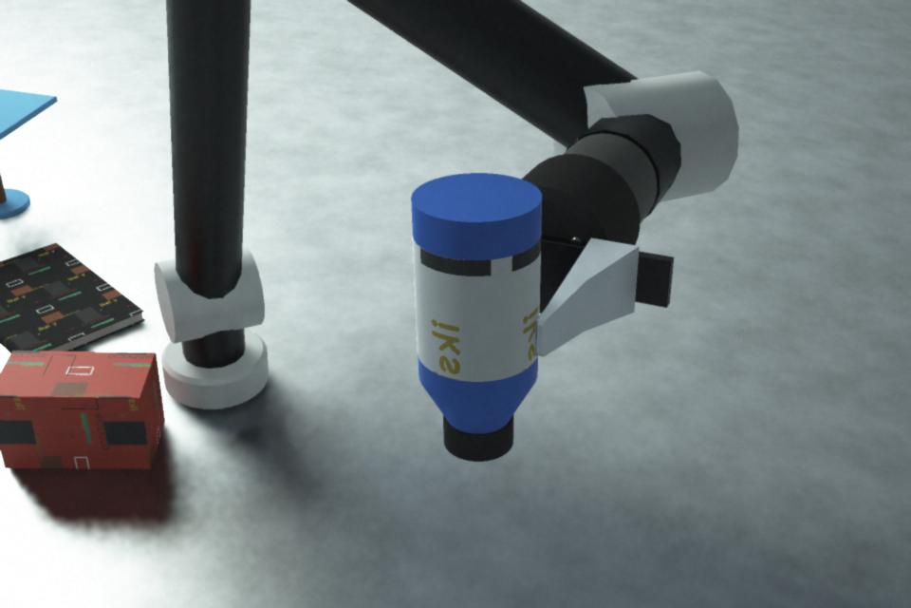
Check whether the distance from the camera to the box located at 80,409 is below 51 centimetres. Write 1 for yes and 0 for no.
0

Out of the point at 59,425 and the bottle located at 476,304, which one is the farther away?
the point at 59,425

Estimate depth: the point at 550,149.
145.3 centimetres

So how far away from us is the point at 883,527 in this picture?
83.8 centimetres

